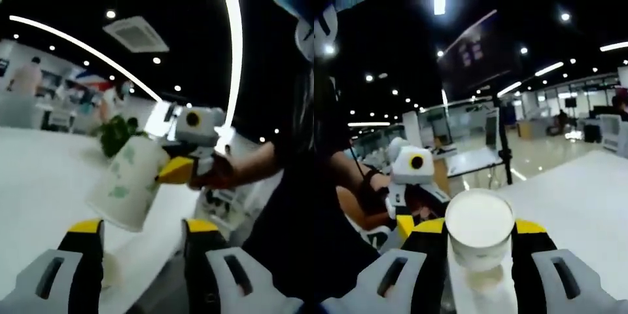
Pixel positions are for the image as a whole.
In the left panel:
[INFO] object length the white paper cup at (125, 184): 83 mm
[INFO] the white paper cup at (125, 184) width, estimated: 51 mm
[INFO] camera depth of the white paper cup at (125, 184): 116 mm
